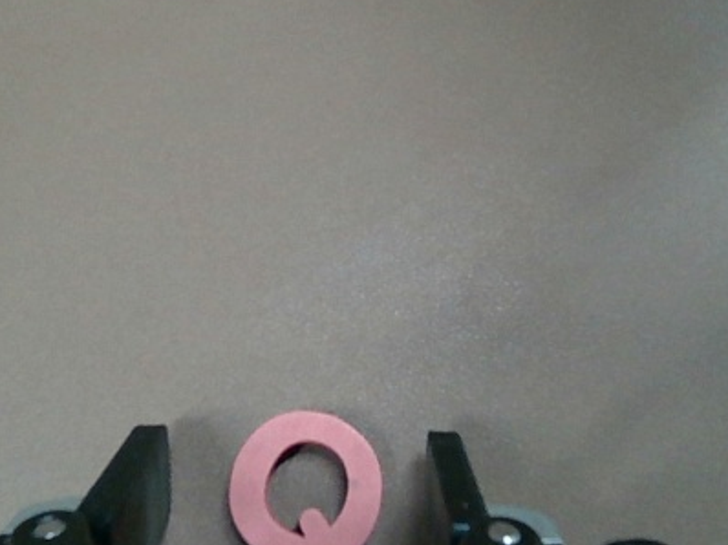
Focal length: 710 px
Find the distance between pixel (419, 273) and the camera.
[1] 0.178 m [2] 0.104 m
[1] 0.178 m
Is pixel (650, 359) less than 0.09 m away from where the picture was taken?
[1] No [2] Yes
[1] No
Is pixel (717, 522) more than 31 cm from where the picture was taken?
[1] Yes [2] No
[2] No
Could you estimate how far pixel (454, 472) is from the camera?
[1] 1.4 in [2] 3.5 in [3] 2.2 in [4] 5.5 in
[4] 5.5 in
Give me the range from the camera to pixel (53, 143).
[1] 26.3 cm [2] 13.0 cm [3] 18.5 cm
[3] 18.5 cm
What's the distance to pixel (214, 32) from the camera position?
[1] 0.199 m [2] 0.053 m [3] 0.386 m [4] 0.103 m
[1] 0.199 m
